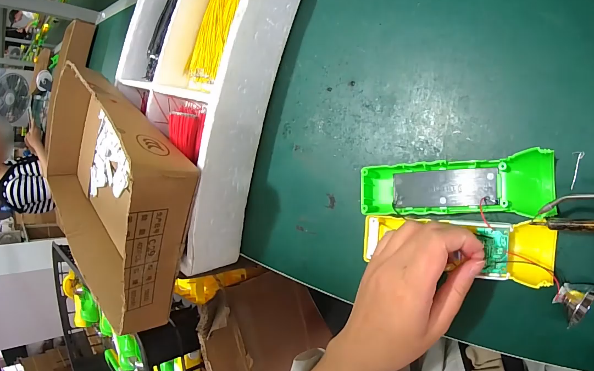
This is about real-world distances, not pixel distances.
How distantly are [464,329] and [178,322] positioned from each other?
383 mm

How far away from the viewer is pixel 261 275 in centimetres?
54.9

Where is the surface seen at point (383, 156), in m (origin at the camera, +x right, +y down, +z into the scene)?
(0.078, -0.026, 0.297)

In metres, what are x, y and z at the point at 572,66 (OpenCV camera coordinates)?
(0.214, -0.102, 0.191)

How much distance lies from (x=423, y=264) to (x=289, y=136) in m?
0.220

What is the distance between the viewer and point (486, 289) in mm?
243

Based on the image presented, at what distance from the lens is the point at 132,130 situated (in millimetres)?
324

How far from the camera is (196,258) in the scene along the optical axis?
0.353 m

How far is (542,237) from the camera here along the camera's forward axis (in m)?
0.208

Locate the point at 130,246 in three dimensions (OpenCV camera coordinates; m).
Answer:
(-0.162, 0.055, 0.289)

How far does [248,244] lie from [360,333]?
216 mm

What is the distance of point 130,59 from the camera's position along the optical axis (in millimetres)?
483

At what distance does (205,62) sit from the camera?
1.262 feet

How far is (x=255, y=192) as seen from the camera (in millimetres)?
394

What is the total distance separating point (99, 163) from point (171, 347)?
0.305m

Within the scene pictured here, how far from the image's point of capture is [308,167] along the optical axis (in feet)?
1.144

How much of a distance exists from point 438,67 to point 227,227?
280 mm

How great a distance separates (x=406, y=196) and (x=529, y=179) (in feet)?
0.347
